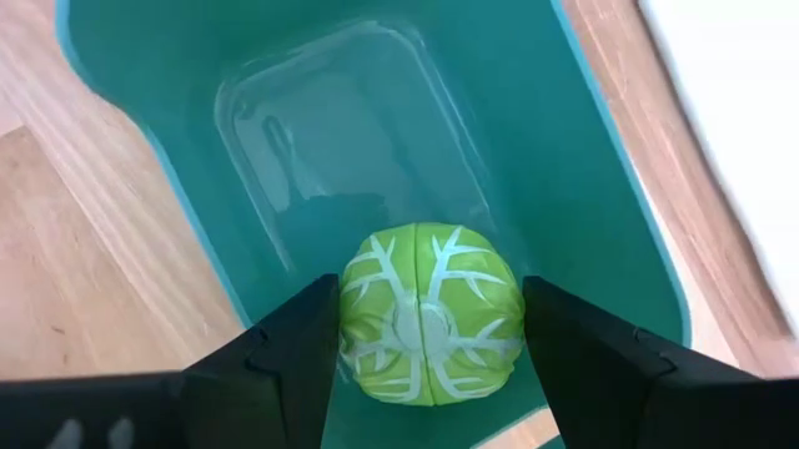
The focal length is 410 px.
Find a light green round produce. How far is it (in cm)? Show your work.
Pixel: (431, 297)
Edges: (341, 314), (522, 314)
Apparent size = 522 - 341 = 181 px
True size ≈ 4.1 cm
Distance = focal length × true size / apparent size = 410 × 4.1 / 181 = 9.3 cm
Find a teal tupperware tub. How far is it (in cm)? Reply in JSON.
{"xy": [345, 119], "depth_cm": 14.0}
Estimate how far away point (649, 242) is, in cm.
10.1
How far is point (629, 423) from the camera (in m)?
0.064
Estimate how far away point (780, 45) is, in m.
0.157
